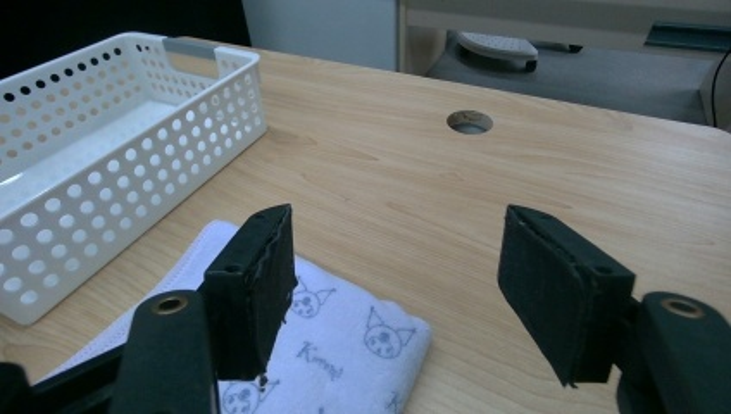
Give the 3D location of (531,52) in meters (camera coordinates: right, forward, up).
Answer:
(0.754, 1.683, 0.695)

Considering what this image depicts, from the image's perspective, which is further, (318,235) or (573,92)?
(573,92)

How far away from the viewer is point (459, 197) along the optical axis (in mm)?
324

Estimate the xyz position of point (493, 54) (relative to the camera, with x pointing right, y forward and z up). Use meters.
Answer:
(0.601, 1.736, 0.708)

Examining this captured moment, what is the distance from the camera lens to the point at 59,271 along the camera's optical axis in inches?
10.15

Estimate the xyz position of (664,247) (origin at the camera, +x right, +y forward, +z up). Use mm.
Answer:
(222, 275, -30)

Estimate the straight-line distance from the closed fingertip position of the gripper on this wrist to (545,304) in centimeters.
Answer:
4.7

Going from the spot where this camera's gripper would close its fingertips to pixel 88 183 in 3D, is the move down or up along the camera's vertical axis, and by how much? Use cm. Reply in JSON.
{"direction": "up", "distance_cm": 2.2}

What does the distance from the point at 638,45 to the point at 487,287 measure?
4.236ft

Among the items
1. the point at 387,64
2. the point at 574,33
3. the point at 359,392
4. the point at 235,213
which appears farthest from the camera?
the point at 387,64

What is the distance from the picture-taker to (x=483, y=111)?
42.5 cm

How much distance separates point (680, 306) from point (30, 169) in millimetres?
518

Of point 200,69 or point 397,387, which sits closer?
point 397,387

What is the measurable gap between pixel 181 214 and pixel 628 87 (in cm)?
188.2

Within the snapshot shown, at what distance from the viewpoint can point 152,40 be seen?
16.57 inches

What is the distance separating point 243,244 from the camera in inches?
3.12

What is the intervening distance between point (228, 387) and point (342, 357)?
0.200 ft

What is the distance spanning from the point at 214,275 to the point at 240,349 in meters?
0.016

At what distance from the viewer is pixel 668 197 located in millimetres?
312

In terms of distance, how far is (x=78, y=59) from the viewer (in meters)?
0.399

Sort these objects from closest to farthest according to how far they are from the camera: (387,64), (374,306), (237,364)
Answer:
(237,364), (374,306), (387,64)

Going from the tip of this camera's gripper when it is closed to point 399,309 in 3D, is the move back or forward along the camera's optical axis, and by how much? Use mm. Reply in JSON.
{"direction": "forward", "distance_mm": 107}

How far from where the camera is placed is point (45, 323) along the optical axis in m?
0.257

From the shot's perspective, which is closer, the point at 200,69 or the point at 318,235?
the point at 318,235

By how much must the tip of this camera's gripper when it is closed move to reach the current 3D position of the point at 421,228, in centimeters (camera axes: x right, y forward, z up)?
(3.7, 18.9, -1.1)

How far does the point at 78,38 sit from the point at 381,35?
3.221 ft

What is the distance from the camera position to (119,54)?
463 mm
